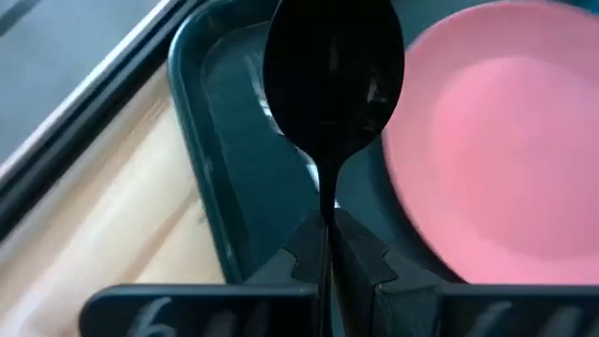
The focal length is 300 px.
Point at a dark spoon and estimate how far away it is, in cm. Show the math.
Pixel: (334, 76)
Endpoints: (270, 112), (392, 112)
Apparent size = 392 − 270 = 122 px
Physical size ≈ 3.7 cm
Depth = focal length × physical size / apparent size = 300 × 3.7 / 122 = 9.1 cm
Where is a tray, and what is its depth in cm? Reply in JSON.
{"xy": [216, 140], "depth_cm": 23.0}
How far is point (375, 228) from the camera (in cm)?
22.1
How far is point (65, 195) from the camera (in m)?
0.222
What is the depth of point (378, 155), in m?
0.237
